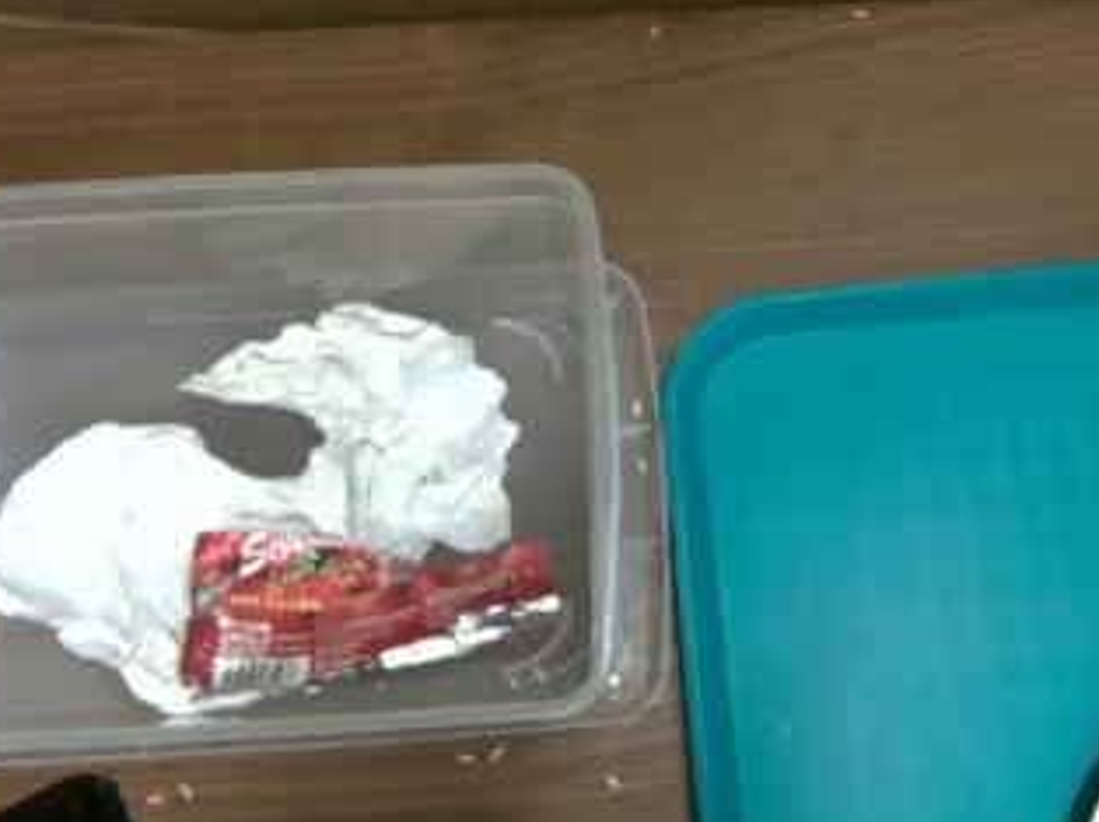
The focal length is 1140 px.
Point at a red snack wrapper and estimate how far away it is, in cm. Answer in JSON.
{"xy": [316, 610], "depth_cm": 41.5}
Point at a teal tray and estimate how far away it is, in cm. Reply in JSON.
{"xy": [1055, 498], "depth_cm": 46.2}
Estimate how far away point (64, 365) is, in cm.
47.1
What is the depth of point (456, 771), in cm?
43.8
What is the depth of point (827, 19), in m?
0.52
